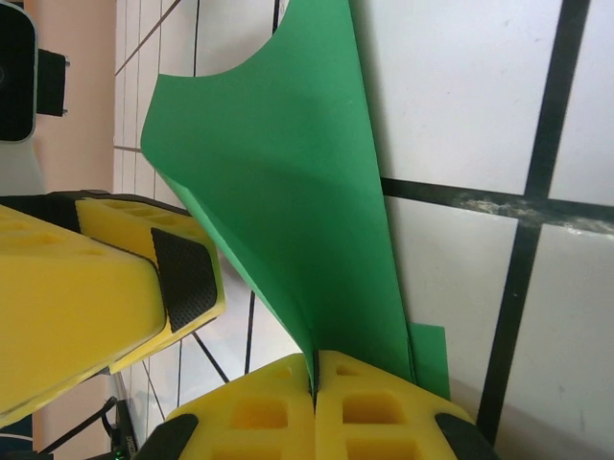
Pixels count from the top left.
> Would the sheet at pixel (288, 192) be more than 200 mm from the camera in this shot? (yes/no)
no
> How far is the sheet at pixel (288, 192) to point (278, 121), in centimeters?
2 cm
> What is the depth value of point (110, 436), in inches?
18 in
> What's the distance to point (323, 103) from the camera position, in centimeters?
10 cm
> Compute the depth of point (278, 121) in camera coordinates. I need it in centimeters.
11 cm
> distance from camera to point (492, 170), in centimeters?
7 cm
